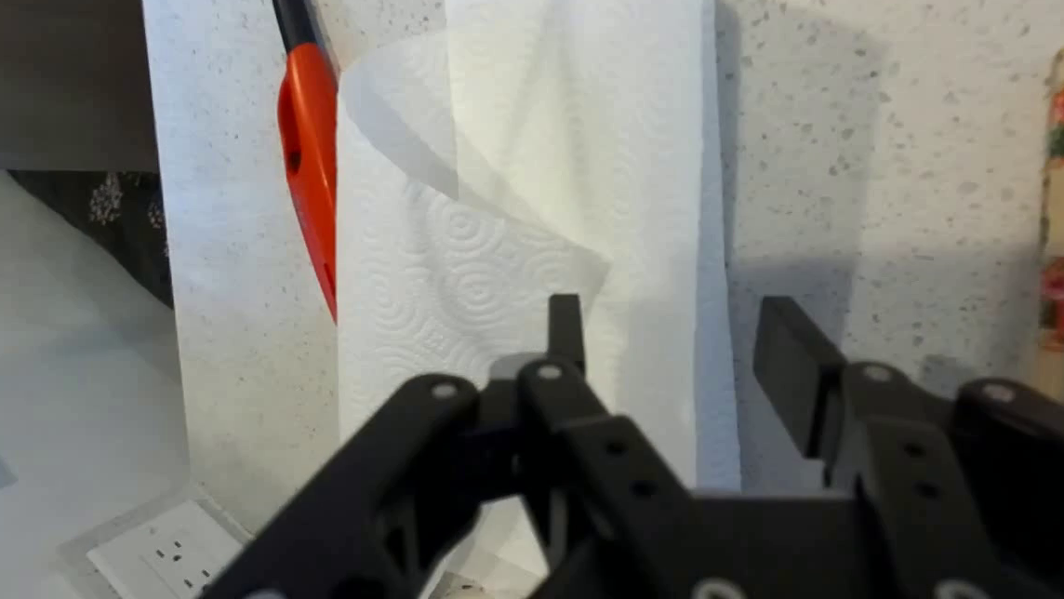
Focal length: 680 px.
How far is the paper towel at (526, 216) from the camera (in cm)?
24.0
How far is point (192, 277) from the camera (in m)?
0.483
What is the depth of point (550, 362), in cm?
12.8
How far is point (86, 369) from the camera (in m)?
0.727
